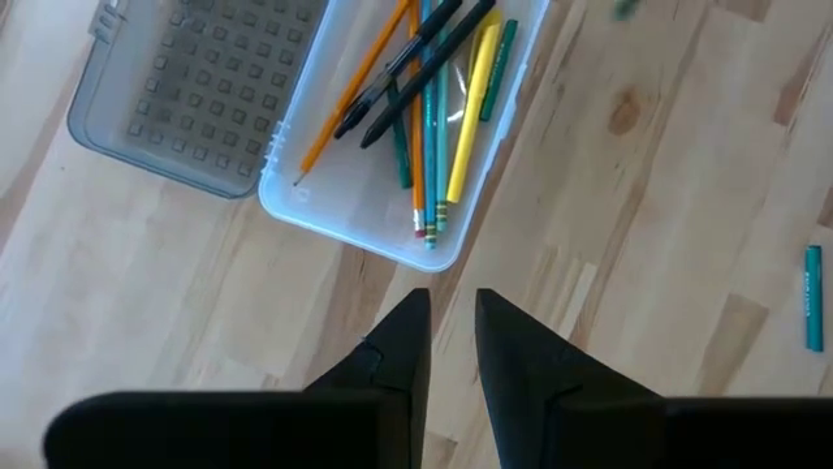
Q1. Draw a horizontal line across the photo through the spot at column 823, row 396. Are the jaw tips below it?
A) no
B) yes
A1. A) no

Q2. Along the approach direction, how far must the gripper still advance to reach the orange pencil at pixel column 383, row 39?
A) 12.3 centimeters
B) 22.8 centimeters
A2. B) 22.8 centimeters

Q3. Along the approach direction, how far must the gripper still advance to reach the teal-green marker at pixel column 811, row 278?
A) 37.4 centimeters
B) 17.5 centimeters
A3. B) 17.5 centimeters

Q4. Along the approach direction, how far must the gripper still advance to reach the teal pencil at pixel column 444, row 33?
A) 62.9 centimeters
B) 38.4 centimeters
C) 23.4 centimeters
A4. C) 23.4 centimeters

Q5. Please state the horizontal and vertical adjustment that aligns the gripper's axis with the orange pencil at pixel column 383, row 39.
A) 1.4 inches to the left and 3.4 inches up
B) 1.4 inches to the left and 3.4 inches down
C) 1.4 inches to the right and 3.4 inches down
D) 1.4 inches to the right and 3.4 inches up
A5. A) 1.4 inches to the left and 3.4 inches up

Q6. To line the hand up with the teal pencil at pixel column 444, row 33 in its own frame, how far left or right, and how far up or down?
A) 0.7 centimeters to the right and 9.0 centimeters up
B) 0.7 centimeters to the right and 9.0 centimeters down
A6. A) 0.7 centimeters to the right and 9.0 centimeters up

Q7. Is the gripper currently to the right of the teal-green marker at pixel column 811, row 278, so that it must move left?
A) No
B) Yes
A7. A) No

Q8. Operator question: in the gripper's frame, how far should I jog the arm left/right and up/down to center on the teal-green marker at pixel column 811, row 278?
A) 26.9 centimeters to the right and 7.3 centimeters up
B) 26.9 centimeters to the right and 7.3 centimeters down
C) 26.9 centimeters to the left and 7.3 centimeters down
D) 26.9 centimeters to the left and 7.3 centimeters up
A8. B) 26.9 centimeters to the right and 7.3 centimeters down

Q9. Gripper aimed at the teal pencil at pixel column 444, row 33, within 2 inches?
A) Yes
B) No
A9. B) No

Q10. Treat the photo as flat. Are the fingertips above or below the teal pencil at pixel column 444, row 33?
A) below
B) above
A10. A) below

